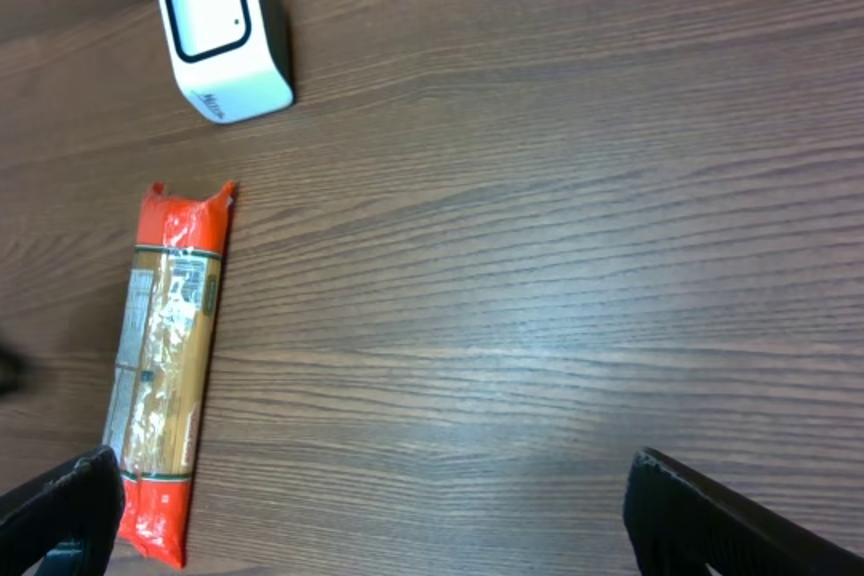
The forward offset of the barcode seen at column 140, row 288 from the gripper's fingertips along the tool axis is thirty-two centimetres.
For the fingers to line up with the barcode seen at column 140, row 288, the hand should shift twenty centimetres left.
